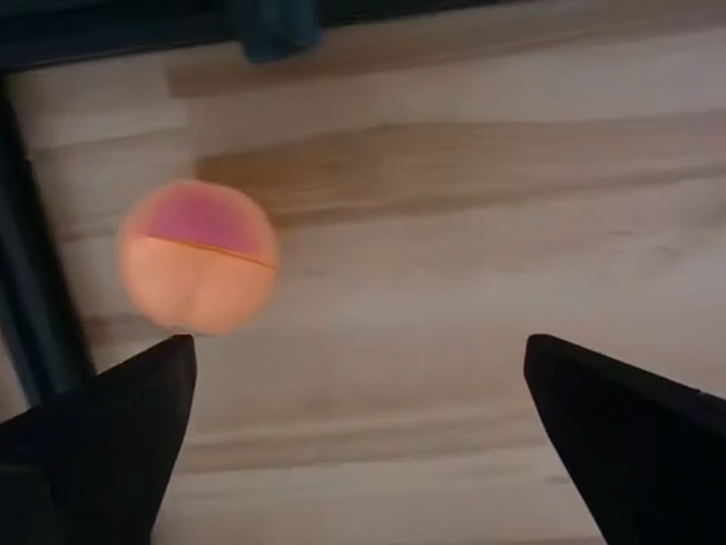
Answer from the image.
(1) Distance from camera: which is greater, point (195,318) or point (138,501)?
Solution: Point (195,318).
(2) Checking: how far is point (127,123) from my camera right now?
Solution: Roughly 17.0 cm.
(3) Can you tell how much farther the camera is from point (180,467) than from point (354,47)?
Solution: Roughly 5.2 cm.
(4) In terms of distance to the camera, which is greater: point (220,130) or point (545,464)?
Solution: Point (545,464).
